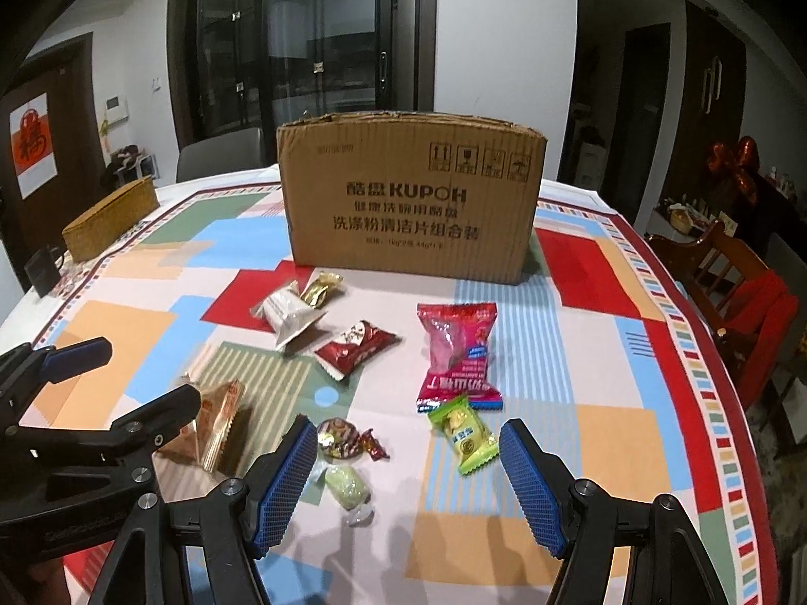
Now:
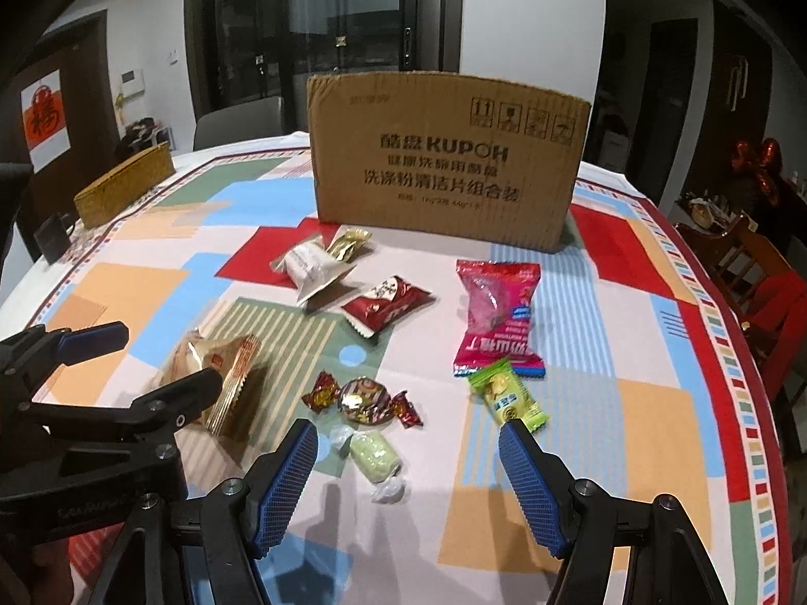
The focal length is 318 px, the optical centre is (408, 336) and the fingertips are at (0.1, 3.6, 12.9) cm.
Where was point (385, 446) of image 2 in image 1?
[356, 477]
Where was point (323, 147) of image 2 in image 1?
[294, 195]
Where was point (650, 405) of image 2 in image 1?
[610, 428]
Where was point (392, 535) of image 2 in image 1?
[366, 554]
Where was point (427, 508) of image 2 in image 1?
[395, 530]
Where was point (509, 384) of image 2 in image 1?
[465, 419]
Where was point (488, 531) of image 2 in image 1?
[448, 550]
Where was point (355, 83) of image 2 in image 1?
[320, 133]
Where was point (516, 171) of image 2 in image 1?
[475, 211]
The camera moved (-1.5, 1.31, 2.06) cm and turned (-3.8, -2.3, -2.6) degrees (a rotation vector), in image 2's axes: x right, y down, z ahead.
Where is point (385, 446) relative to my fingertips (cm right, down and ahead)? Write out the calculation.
Match in image 1: (356, 477)
Lens distortion: too large to triangulate
Depth by eye ~ 14.9 cm
Right of the camera ~ -1.1 cm
Down from the camera ~ 5.4 cm
Offset = (right, down, depth) - fingertips = (-1.1, 5.4, 14.9) - (0.1, 3.6, 12.9) = (-1.2, 1.8, 2.0) cm
Between the fingers? no
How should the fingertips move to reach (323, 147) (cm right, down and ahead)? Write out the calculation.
Match in image 1: (294, 195)
Lens distortion: too large to triangulate
Depth by eye ~ 23.6 cm
Right of the camera ~ -7.4 cm
Down from the camera ~ -16.6 cm
Offset = (right, down, depth) - fingertips = (-7.4, -16.6, 23.6) - (0.1, 3.6, 12.9) = (-7.5, -20.2, 10.7) cm
Between the fingers? no
